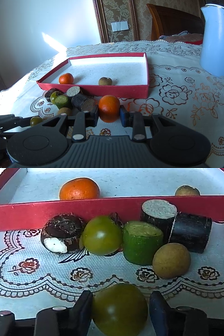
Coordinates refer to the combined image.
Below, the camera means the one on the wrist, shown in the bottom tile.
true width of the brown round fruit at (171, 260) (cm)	3.1
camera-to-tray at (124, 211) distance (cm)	23.8
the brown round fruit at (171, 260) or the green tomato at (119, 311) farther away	brown round fruit
